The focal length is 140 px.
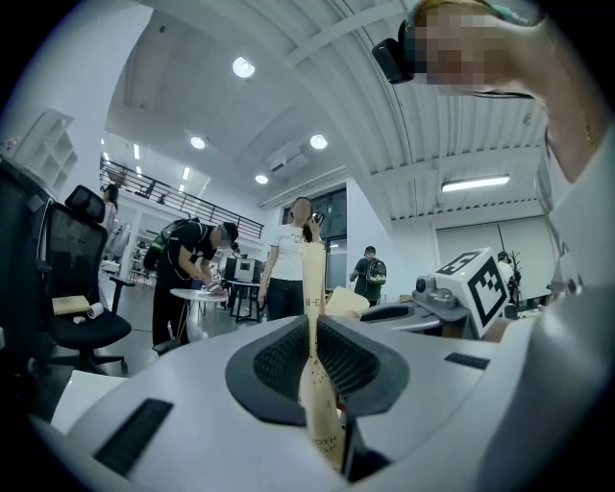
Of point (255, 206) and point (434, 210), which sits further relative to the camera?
point (255, 206)

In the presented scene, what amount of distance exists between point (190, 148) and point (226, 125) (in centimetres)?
195.5

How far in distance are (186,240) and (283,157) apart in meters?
4.612

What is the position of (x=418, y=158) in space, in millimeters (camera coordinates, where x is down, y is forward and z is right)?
(-1246, 1601, 1560)

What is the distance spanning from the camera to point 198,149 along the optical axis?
14.061 feet

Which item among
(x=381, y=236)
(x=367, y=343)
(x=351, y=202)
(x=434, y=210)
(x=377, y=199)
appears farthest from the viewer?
(x=351, y=202)

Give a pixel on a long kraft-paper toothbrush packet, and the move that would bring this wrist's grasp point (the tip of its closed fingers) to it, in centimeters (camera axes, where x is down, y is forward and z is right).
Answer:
(313,317), offset (0.2, -0.8, -0.5)

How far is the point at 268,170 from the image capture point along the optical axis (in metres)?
5.715

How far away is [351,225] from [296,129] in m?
3.610

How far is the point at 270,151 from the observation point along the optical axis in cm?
485.4

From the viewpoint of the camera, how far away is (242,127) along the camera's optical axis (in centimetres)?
384.3

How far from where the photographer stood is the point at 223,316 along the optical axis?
7.932ft

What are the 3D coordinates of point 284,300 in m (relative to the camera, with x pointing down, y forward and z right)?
(0.405, 1.008, -0.179)

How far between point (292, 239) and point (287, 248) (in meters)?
0.079

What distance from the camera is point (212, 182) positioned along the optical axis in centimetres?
558.8

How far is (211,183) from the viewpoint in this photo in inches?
218.75

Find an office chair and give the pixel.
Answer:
(81, 288)

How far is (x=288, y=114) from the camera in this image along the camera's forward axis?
3.494 meters

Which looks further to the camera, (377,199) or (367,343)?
(377,199)
